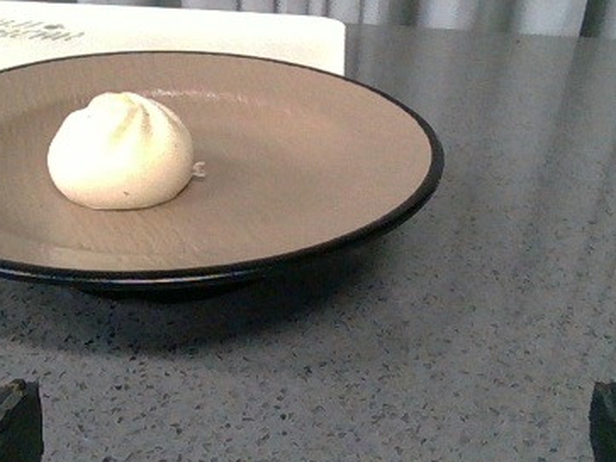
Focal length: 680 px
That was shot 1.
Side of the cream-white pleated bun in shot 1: left.
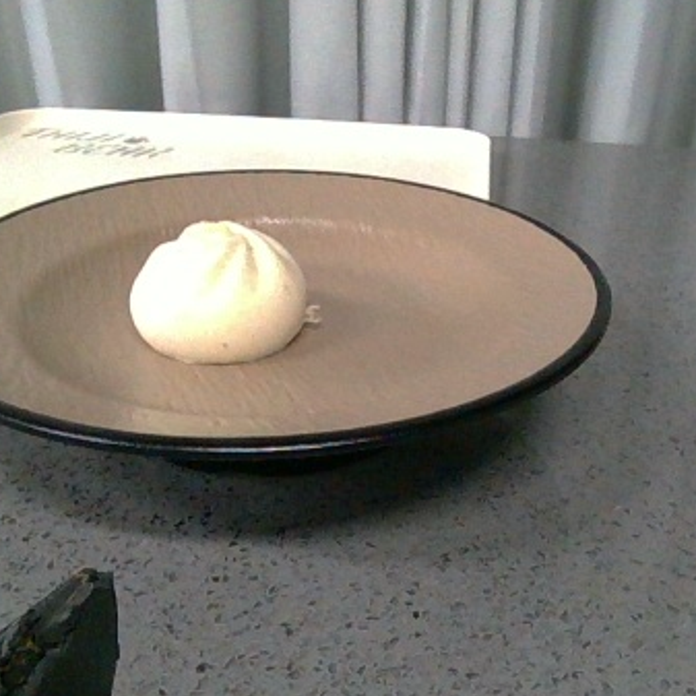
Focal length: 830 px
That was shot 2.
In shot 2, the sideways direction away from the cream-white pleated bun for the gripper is right.
